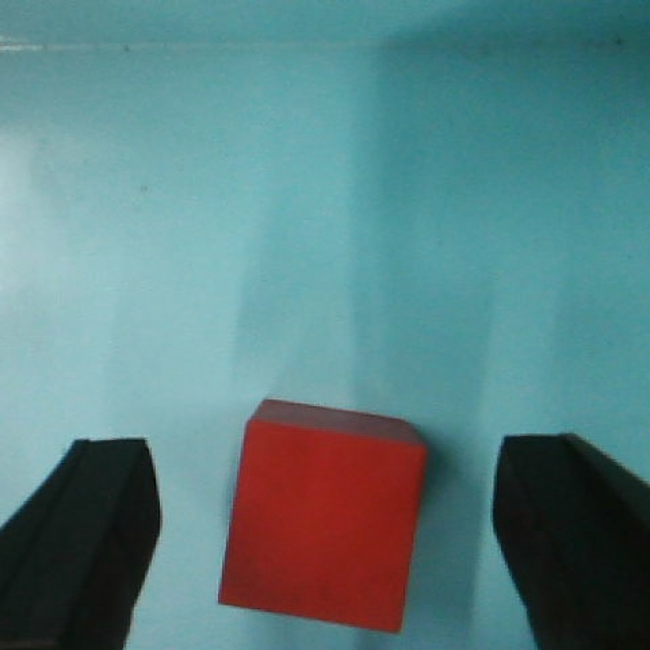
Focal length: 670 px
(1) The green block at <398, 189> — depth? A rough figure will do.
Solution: not found
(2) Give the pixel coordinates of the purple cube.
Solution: not found
